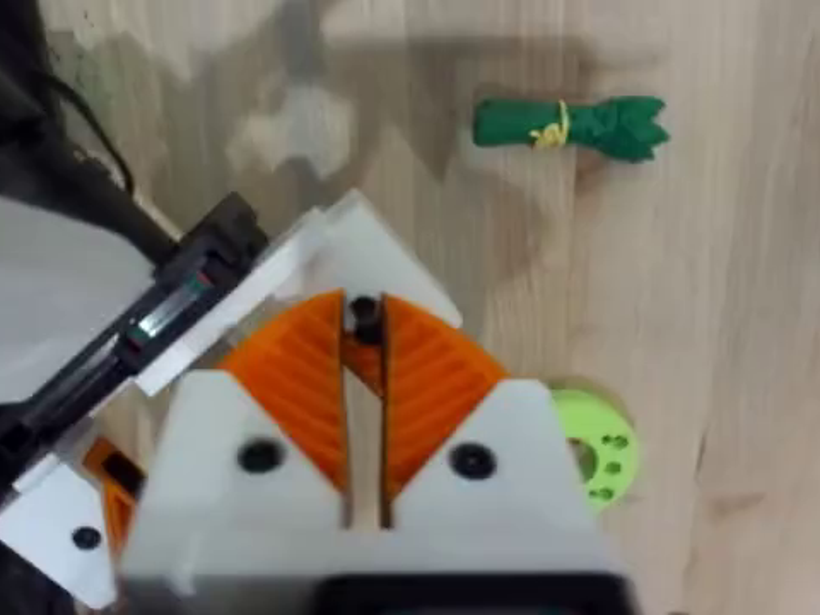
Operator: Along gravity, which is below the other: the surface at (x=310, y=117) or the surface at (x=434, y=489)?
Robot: The surface at (x=310, y=117)
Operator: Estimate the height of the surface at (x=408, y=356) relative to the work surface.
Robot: Approx. 24.5 cm
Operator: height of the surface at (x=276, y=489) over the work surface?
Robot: Approx. 28.7 cm
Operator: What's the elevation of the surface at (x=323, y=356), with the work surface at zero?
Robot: Approx. 24.8 cm
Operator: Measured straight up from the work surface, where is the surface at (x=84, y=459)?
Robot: Approx. 17.6 cm
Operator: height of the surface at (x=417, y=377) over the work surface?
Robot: Approx. 25.3 cm
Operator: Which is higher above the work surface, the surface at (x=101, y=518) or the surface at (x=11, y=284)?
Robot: The surface at (x=11, y=284)
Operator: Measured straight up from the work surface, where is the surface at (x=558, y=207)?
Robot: Approx. 0.0 cm
